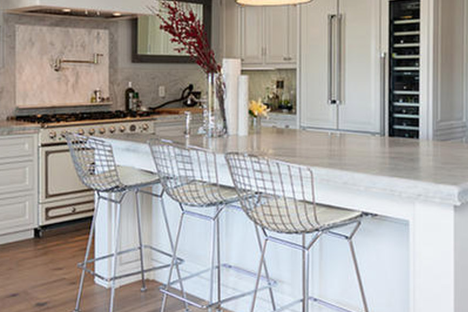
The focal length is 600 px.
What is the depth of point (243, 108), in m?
3.654
